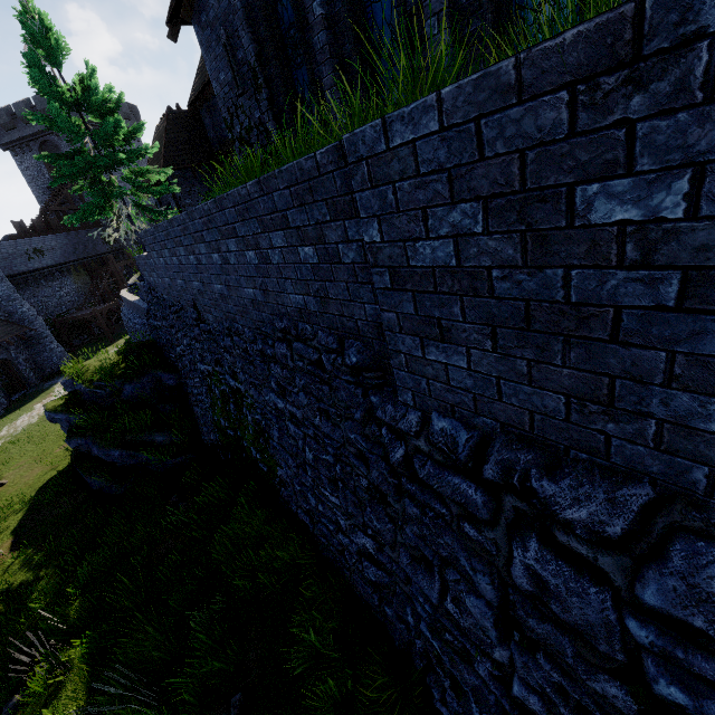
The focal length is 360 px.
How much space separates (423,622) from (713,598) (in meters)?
3.12

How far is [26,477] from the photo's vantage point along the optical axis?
49.9 ft

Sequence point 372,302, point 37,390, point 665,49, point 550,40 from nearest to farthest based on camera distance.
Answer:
1. point 665,49
2. point 550,40
3. point 372,302
4. point 37,390

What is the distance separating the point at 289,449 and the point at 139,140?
5650 cm

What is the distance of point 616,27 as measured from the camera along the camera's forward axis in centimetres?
129

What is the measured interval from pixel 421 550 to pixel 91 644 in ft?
24.9

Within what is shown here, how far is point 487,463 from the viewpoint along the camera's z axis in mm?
2660

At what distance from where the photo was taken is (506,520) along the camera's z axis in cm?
263

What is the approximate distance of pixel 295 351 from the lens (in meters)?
4.83

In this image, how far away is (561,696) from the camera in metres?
2.68

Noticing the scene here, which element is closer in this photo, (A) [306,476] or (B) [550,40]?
(B) [550,40]

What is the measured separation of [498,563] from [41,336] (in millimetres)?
37033

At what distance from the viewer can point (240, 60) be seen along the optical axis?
1068 cm

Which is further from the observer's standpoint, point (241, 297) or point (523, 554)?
point (241, 297)

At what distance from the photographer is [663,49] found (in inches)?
48.2

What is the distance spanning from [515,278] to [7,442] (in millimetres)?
26235

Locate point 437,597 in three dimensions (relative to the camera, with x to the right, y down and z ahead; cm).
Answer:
(82, 247, 369)

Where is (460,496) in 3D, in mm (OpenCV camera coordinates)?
(837, 1127, 2896)

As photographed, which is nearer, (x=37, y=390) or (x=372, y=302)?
(x=372, y=302)

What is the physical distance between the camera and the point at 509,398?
239cm

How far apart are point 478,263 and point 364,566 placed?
439cm

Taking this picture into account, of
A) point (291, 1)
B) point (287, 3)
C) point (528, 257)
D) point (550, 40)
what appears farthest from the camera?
point (287, 3)

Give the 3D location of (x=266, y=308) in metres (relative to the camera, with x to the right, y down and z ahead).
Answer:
(-1.35, -0.72, 5.30)
